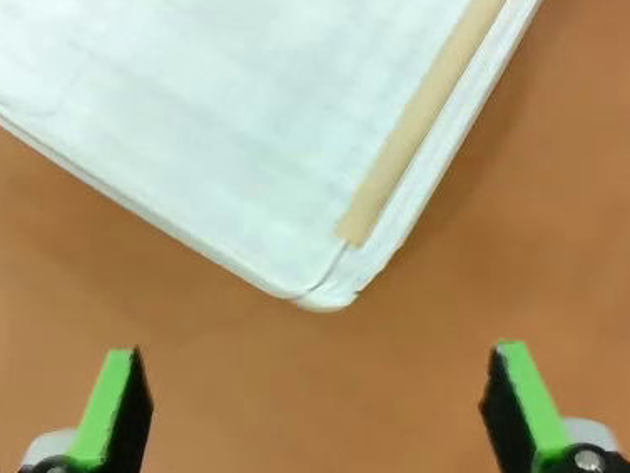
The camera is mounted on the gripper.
How much distance separates the camera from pixel (x=453, y=109)?
A: 0.582m B: 0.381m
B: 0.381m
please estimate depth for pixel (x=455, y=388)
A: 0.579m B: 0.369m
B: 0.369m
Is the separation between pixel (x=321, y=196) and the camera under 0.79m?
A: Yes B: No
A: Yes
What depth does the camera see pixel (x=288, y=373) at?
A: 0.385m B: 0.819m
A: 0.385m
Less than 0.74m between the lens and pixel (x=577, y=162)?
A: No B: Yes
B: Yes
Tell me if pixel (x=508, y=134) is nearer to the camera than 0.8m.
A: Yes B: No
A: Yes
What's the distance to pixel (x=527, y=244) from the camera position?
A: 0.567m B: 0.247m C: 0.374m
C: 0.374m
Estimate the true distance between pixel (x=455, y=388) and pixel (x=527, y=244).
A: 0.103m B: 0.010m C: 0.022m D: 0.048m
A: 0.103m
